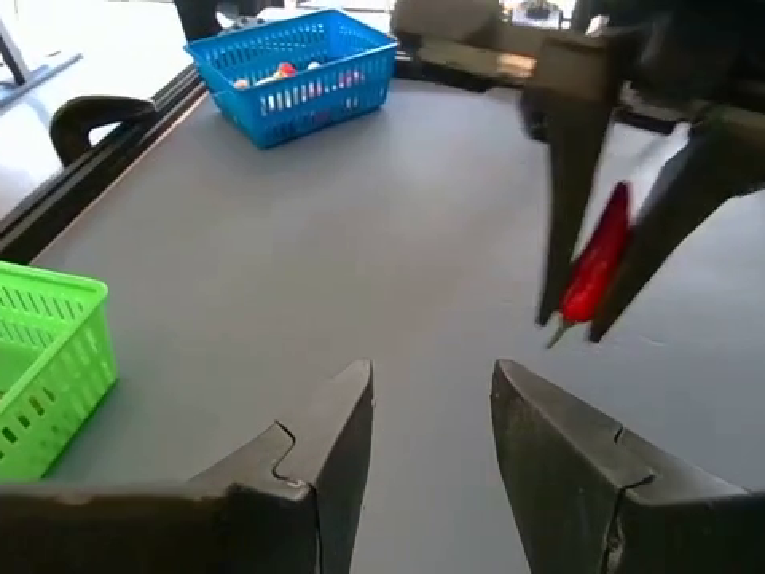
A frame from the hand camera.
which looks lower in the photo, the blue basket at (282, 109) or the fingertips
The fingertips are lower in the photo.
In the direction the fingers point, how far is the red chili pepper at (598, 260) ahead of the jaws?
About 69 mm, forward only.
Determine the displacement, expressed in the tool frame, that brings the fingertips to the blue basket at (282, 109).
Measured from the fingertips in gripper coordinates, the blue basket at (282, 109) lies 94 mm left, 52 mm up and 329 mm forward.
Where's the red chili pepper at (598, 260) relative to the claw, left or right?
Right!
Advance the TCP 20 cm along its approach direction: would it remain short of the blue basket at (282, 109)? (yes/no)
yes
